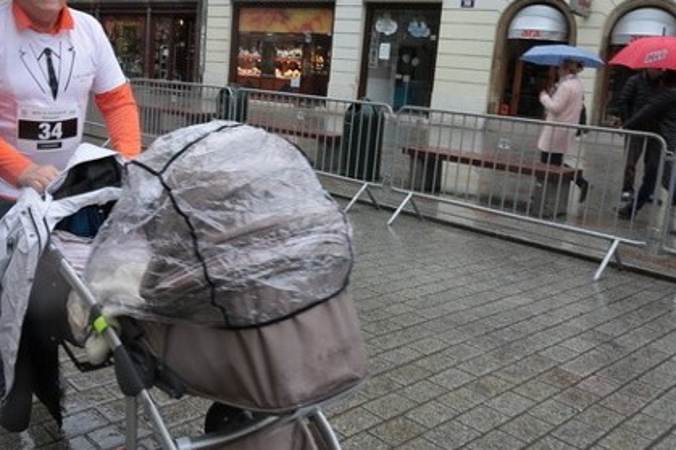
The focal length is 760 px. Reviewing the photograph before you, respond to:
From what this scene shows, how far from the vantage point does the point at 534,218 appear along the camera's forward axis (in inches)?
288

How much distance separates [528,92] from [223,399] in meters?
15.3

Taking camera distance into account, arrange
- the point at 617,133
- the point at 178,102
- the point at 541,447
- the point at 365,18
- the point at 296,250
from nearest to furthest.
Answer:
the point at 296,250, the point at 541,447, the point at 617,133, the point at 178,102, the point at 365,18

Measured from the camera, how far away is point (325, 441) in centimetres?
242

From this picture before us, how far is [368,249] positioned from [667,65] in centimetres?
385

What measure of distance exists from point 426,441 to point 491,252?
379 cm

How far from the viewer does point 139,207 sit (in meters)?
2.10

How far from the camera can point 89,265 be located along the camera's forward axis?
217 centimetres

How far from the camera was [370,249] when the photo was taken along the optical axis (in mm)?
6930

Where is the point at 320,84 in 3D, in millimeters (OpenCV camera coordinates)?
(-490, -3597, 19517)

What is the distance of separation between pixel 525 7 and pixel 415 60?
9.43 feet

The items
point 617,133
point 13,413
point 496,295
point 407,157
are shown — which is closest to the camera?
point 13,413

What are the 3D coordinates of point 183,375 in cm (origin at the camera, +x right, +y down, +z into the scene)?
(-42, 40, 203)

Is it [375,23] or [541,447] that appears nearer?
[541,447]

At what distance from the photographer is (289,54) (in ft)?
65.7

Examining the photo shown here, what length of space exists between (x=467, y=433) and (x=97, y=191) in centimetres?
207

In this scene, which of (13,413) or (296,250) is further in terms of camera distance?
(13,413)

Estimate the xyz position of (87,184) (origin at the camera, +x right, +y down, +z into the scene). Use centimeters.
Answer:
(-90, -15, 267)

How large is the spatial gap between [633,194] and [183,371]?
19.8 feet

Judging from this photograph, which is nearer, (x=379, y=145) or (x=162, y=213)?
(x=162, y=213)

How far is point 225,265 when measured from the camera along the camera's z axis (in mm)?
1933

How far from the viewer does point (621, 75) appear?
14896mm

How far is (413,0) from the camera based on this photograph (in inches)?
684
